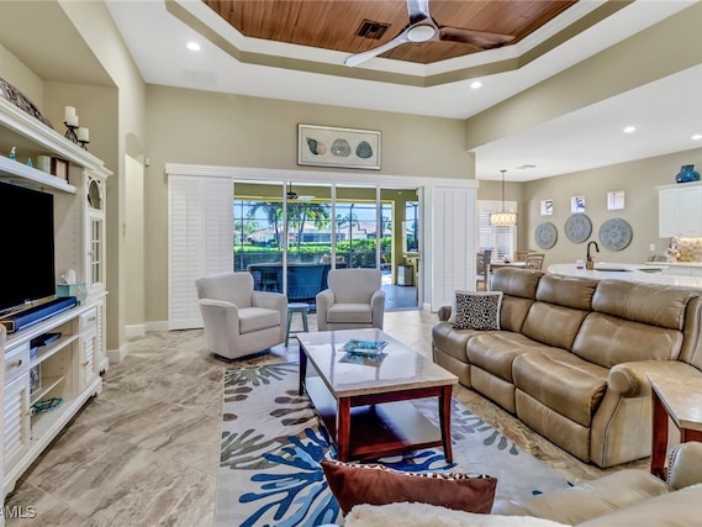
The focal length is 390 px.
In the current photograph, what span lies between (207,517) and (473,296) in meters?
2.67

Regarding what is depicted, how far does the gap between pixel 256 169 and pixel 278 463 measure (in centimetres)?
442

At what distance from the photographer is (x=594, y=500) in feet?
4.05

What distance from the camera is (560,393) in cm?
230

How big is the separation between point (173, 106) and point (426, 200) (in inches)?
164

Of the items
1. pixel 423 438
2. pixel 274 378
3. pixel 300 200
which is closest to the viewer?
pixel 423 438

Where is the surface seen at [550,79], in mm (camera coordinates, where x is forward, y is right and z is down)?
(4968, 2553, -2351)

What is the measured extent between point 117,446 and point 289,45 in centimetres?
443

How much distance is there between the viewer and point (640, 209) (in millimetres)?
7644

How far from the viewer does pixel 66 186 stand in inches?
107

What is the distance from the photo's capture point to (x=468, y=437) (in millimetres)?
2480

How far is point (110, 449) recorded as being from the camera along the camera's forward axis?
2305 mm

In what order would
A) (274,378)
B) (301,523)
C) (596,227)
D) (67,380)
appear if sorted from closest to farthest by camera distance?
(301,523), (67,380), (274,378), (596,227)

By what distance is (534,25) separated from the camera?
168 inches

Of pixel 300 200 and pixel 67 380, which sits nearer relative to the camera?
pixel 67 380

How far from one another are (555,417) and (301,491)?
156 centimetres

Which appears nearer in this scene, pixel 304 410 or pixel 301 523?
pixel 301 523

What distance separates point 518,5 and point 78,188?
14.4ft

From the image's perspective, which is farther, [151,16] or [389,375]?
[151,16]

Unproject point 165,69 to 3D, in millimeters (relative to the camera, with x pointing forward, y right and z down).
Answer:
(4697, -2273, -2377)

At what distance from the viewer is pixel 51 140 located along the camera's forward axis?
2.40 meters

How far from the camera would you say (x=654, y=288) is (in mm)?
2567

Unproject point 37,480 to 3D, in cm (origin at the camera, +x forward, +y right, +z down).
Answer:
(200, -165, 114)
